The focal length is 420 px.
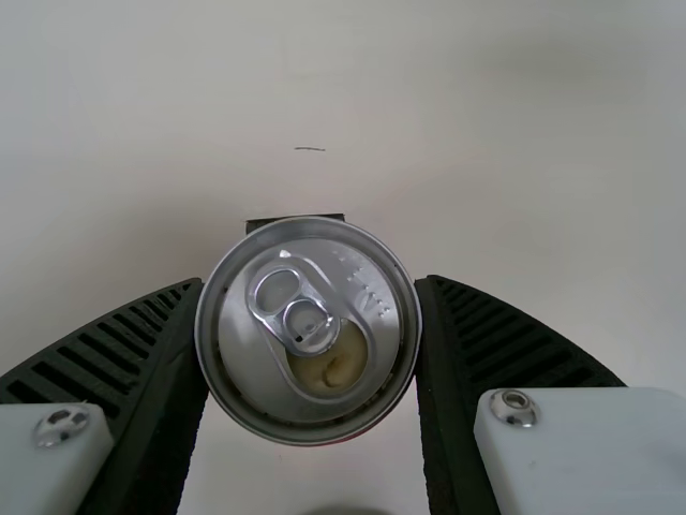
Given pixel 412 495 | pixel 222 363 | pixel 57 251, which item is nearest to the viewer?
pixel 222 363

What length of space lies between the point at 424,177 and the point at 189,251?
0.183 metres

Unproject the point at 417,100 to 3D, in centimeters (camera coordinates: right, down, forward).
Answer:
(6.2, -12.6, 34.9)

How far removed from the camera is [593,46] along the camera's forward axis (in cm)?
39.4

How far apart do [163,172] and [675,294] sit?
15.55 inches

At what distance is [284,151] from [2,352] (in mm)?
222

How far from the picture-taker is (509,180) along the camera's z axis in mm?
333

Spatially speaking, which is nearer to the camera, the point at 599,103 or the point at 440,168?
the point at 440,168

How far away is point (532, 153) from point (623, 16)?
0.678ft

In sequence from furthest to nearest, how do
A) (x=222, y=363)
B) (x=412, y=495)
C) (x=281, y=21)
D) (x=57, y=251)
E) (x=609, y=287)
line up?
(x=281, y=21) → (x=609, y=287) → (x=57, y=251) → (x=412, y=495) → (x=222, y=363)

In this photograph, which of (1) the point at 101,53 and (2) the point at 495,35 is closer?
(1) the point at 101,53

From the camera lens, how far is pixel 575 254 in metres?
0.318

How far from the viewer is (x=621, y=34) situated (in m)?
0.404

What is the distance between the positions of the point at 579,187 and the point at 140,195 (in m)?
0.339

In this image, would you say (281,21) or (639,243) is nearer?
(639,243)

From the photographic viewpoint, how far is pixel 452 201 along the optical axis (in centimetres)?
32.1

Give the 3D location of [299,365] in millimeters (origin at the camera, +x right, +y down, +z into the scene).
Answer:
(-11, 28, 103)

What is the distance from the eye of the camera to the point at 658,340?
0.991 ft

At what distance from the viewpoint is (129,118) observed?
31.2 cm

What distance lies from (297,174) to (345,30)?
15.0cm

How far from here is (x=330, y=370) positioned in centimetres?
10.4

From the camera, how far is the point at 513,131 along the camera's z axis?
350 mm

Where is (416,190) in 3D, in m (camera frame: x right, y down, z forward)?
(0.056, -0.046, 0.321)
